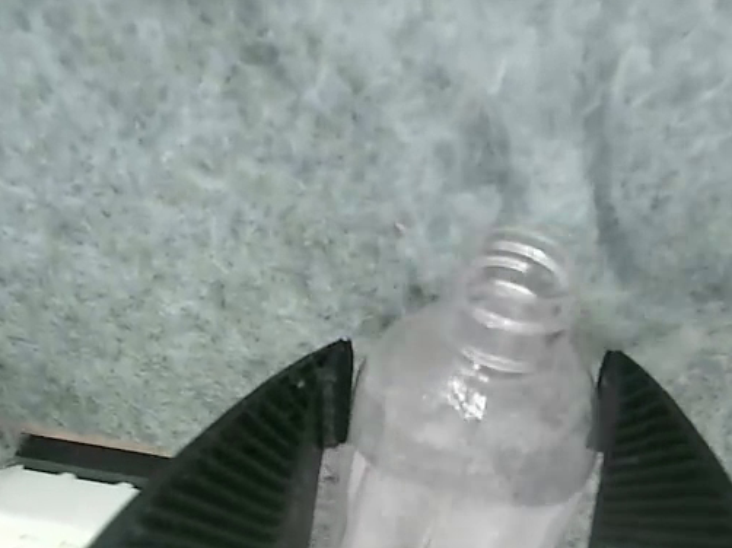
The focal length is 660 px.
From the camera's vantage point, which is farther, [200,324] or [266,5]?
[200,324]

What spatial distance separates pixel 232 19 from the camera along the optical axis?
0.102m

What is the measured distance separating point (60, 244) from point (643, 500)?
11.6cm

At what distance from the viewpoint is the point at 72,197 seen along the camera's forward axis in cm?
12.9

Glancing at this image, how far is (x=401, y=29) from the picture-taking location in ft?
0.320

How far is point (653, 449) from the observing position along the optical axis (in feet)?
0.329

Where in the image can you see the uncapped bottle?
[471,426]

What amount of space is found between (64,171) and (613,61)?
9.8 cm

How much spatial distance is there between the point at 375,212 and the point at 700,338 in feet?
0.215

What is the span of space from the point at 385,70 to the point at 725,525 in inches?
3.12

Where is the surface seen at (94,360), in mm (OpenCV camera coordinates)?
(-63, 20, 158)

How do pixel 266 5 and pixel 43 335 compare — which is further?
pixel 43 335

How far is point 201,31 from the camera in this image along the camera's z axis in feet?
0.341

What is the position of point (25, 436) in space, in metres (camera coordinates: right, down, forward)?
(-0.090, 0.043, 0.181)

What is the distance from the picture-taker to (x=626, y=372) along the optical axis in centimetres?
12.2

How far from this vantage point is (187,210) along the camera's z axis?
126 mm

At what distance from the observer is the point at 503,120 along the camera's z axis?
103 mm
